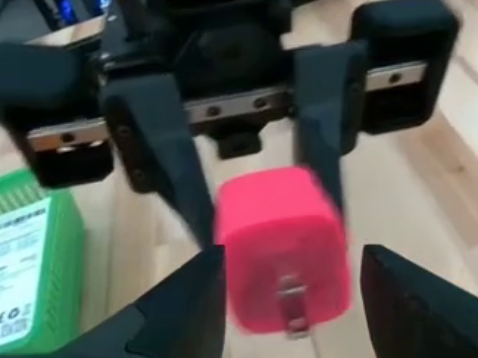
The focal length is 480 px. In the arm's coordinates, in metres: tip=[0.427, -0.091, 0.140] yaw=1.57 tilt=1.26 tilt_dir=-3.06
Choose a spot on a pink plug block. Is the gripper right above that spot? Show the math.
Pink plug block: pixel (278, 223)
Spot straight below the gripper: (315, 319)
Gap right in the image ≈ -0.004 m
Gap up in the image ≈ 0.013 m
Image right, in the arm's axes = (cos(yaw), sin(yaw)) = (cos(1.57), sin(1.57)) = (0.001, 1.000)
Image up, in the arm's axes = (-sin(yaw), cos(yaw)) = (-1.000, 0.001)
Move = gap right × image right + gap up × image up = -0.004 × (0.001, 1.000) + 0.013 × (-1.000, 0.001) = (-0.013, -0.004) m
Goal = tip + move = (0.427, -0.091) + (-0.013, -0.004) = (0.414, -0.095) m
Length of the move = √((-0.013)² + (-0.004)²) = 0.014 m
Lined up (within 0.02 m)? 0.014 < 0.02, so yes
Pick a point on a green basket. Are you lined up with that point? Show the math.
Green basket: pixel (8, 193)
Spot straight below the gripper: (315, 319)
Gap right in the image ≈ -0.217 m
Gap up in the image ≈ 0.191 m
Image right, in the arm's axes = (cos(yaw), sin(yaw)) = (cos(1.57), sin(1.57)) = (0.001, 1.000)
Image up, in the arm's axes = (-sin(yaw), cos(yaw)) = (-1.000, 0.001)
Move = gap right × image right + gap up × image up = -0.217 × (0.001, 1.000) + 0.191 × (-1.000, 0.001) = (-0.191, -0.217) m
Goal = tip + move = (0.427, -0.091) + (-0.191, -0.217) = (0.236, -0.308) m
Length of the move = √((-0.191)² + (-0.217)²) = 0.289 m
Lined up (within 0.02 m)? 0.289 ≥ 0.02, so no
